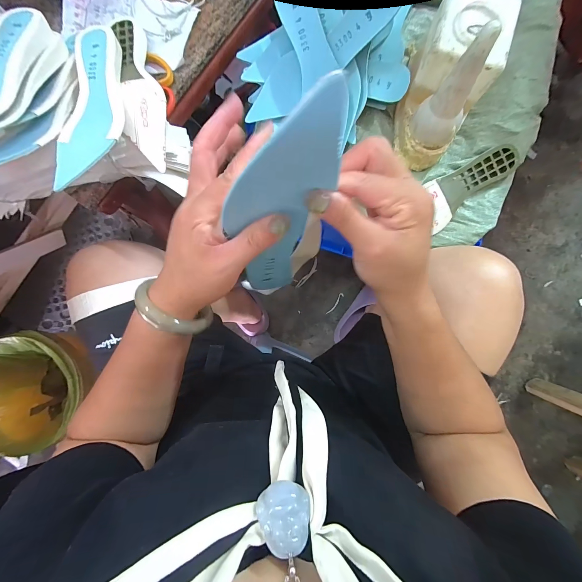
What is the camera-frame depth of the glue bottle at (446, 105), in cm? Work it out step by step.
Edge pixels: (493, 20), (410, 170)
Real size across the line of sight ≈ 23.9 cm
Size in pixels = √((493 − 410)² + (170 − 20)²) = 171 px
Focal length ≈ 260 px
Distance = focal length × real size ÷ size in pixels = 260 × 23.9 ÷ 171 = 36.3 cm
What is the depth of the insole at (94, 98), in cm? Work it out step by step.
Edge pixels: (98, 26), (68, 187)
Real size across the line of sight ≈ 20.6 cm
Size in pixels = √((98 − 68)² + (187 − 26)²) = 164 px
Distance = focal length × real size ÷ size in pixels = 260 × 20.6 ÷ 164 = 32.7 cm
